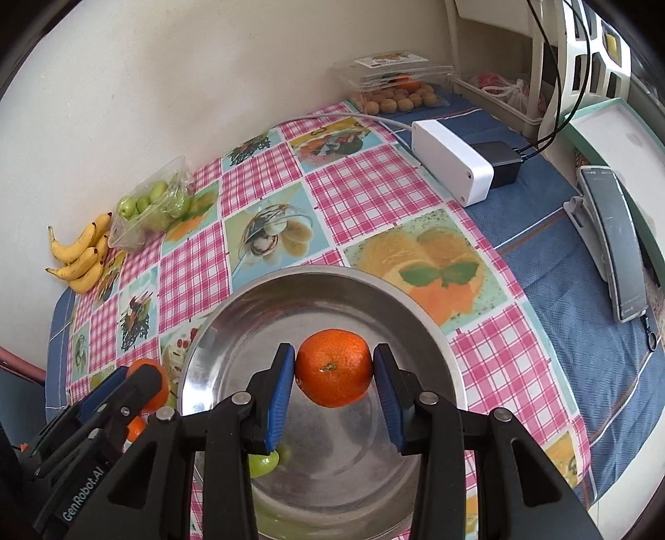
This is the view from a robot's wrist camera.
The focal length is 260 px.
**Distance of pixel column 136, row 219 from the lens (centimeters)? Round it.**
Roughly 31 cm from the viewpoint.

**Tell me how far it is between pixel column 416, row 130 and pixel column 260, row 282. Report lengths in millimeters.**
It comes to 242 mm.

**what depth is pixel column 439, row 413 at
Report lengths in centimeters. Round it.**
The depth is 7 cm.

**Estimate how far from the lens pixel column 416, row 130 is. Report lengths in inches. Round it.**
Pixel column 416, row 130 sits about 10 in away.

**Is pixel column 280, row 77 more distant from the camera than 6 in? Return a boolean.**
True

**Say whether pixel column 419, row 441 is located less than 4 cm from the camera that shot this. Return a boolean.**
False

